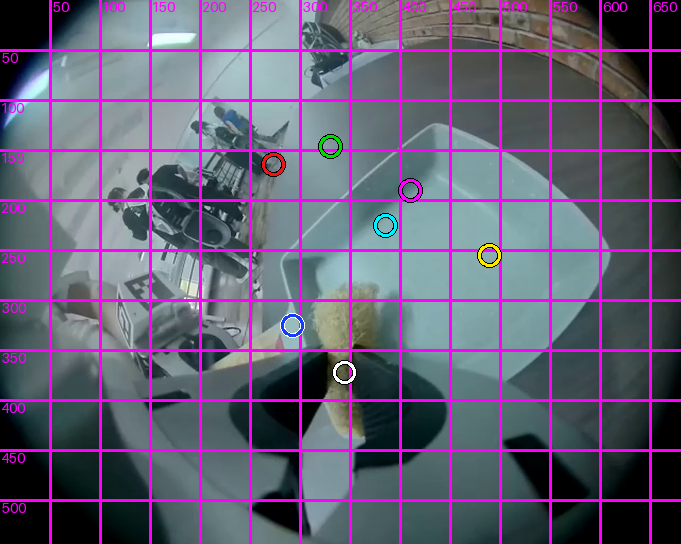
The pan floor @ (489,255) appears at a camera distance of 0.09 m.
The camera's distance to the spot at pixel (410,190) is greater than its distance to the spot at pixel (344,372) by 0.04 m.
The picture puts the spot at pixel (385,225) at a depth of 0.15 m.
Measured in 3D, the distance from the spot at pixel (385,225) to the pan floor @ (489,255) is 0.09 m.
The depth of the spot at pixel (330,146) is 0.25 m.
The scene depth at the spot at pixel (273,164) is 2.59 m.
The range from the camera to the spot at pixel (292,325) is 0.12 m.
